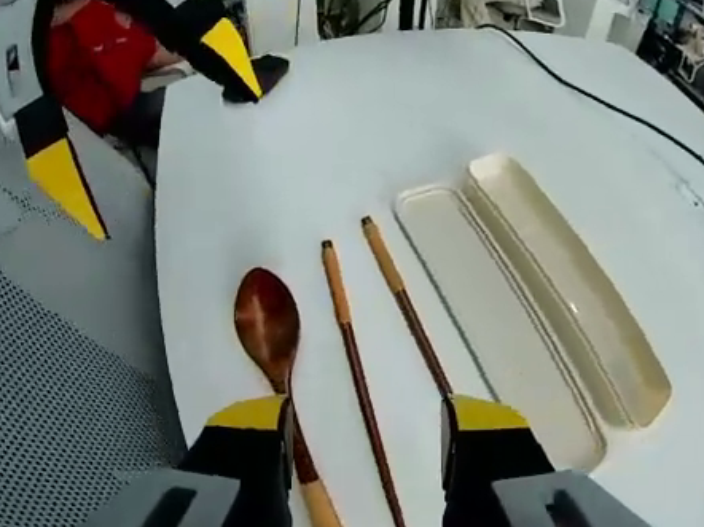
Is the brown wooden spoon at (279,371) at less than 3 in from the camera?
Answer:
no
What's the depth to the beige oblong cutlery case at (534,308)? Reply in plain English.
Answer:
From the lens, the beige oblong cutlery case at (534,308) is about 8.0 in away.
depth check: the spot at pixel (145,23) beyond the white round table at (359,164)?
Answer:
no
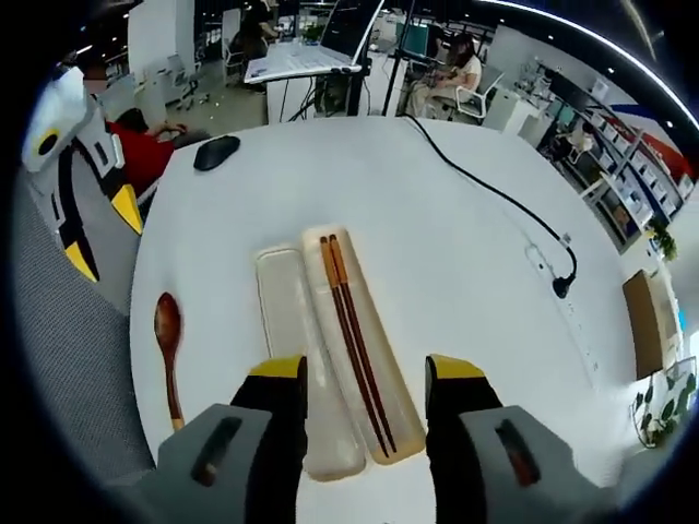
Is the spot at pixel (216,282) at less than 4 in from the camera?
Answer:
no
What's the depth to the black mouse at (216,151)? Reply in plain English.
Answer:
From the lens, the black mouse at (216,151) is about 12.5 in away.
depth check: the open beige cutlery case at (381,404) beyond the white table at (459,273)?
Answer:
no
